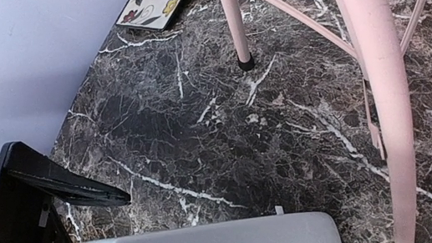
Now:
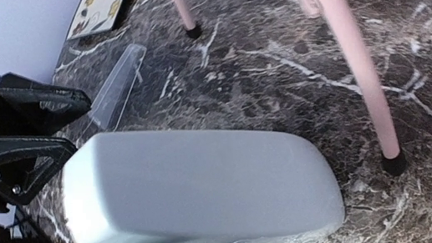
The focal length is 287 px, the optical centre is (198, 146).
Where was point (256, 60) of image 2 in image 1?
[303, 117]
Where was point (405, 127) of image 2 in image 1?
[427, 237]
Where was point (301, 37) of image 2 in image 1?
[354, 107]
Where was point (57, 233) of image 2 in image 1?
[68, 217]
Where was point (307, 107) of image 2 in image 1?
[340, 186]
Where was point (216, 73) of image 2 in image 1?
[259, 116]
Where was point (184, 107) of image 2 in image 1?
[218, 141]
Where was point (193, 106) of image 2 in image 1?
[228, 144]
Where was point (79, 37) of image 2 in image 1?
[129, 26]
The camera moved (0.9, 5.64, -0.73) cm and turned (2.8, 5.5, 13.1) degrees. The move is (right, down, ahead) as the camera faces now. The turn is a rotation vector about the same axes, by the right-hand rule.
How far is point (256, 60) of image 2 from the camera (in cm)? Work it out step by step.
Same point in image 1: (303, 117)
Lens distortion: too large to triangulate
Estimated depth ~ 29.4 cm
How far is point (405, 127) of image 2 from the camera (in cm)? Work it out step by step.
Same point in image 1: (427, 237)
Lens distortion: too large to triangulate
Estimated depth ~ 19.5 cm
